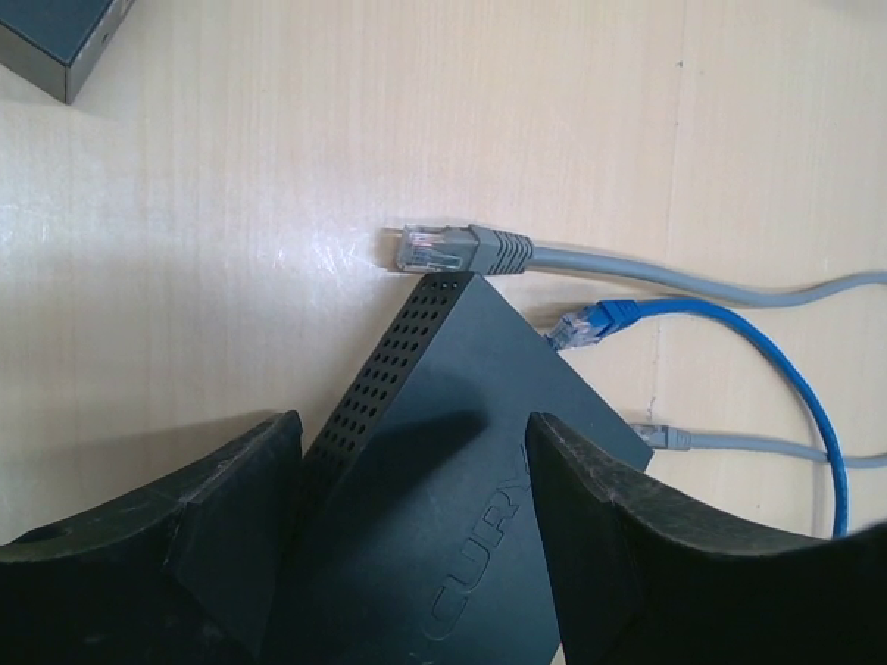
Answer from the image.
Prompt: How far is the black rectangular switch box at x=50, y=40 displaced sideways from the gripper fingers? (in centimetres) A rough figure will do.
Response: left by 6 centimetres

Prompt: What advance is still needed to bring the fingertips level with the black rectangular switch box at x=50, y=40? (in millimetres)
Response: 21 millimetres

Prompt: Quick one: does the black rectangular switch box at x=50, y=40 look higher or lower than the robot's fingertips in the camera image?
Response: higher

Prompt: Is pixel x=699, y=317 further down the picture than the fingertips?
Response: no

